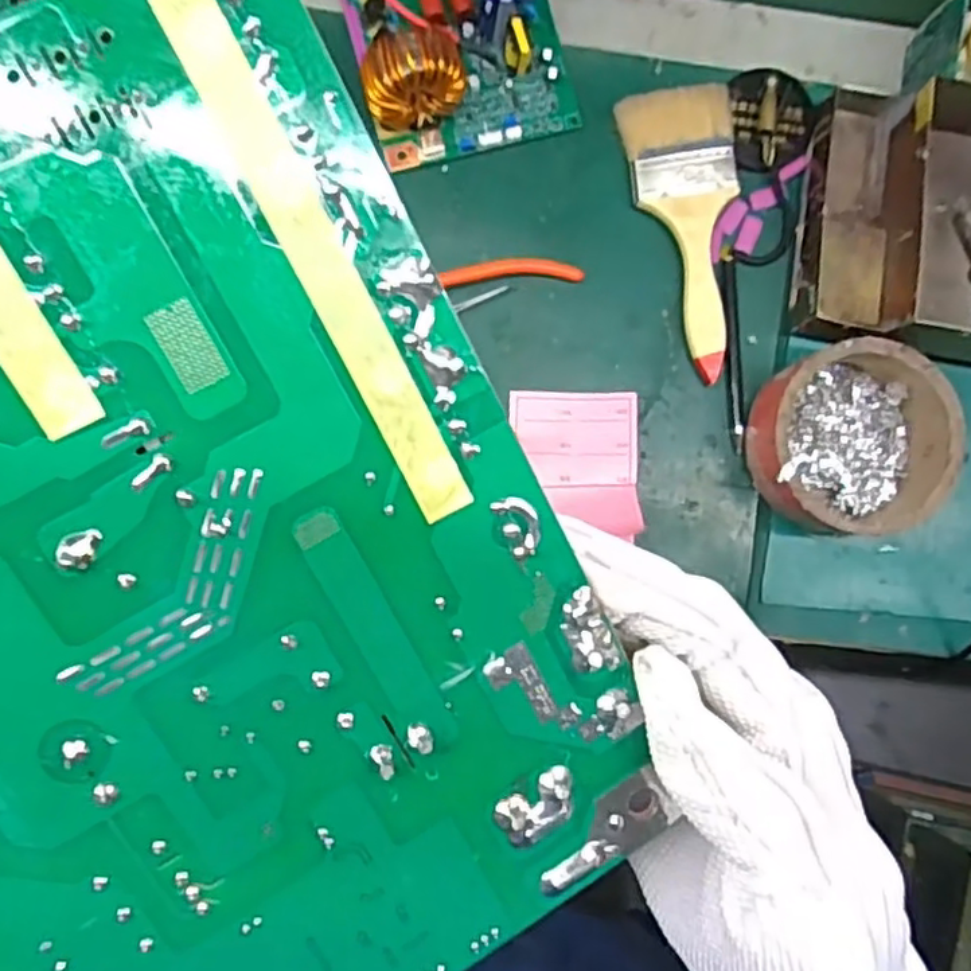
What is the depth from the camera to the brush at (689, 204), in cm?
55.6
